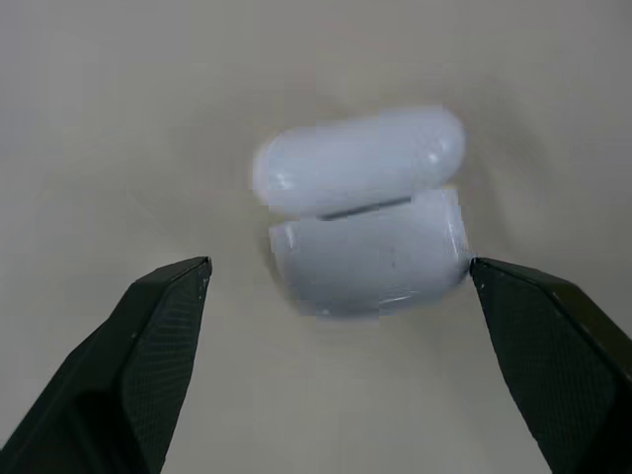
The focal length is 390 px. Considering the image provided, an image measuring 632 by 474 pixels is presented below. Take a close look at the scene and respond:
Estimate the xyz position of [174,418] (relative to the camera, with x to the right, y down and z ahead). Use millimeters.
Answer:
(-27, 35, 74)

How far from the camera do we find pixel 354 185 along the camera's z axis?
0.314 ft

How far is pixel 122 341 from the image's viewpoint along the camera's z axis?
0.061 metres

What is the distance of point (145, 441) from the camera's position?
0.063 metres

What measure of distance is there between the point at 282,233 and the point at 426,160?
1.63 inches

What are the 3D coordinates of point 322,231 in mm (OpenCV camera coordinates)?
(2, -2, 96)

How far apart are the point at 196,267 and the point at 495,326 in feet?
0.229

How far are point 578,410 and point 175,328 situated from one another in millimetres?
72

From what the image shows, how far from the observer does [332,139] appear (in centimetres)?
10.0

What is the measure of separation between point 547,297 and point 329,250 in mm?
47

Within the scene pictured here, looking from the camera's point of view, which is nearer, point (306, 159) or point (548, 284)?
point (548, 284)

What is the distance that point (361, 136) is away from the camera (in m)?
0.100

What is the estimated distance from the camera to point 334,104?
0.380 feet

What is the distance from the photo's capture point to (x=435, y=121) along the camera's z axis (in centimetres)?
10.4

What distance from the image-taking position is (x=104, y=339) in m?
0.062

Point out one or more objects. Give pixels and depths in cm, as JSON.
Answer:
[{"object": "white case", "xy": [365, 212], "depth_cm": 9.5}]

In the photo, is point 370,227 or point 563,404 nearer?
point 563,404
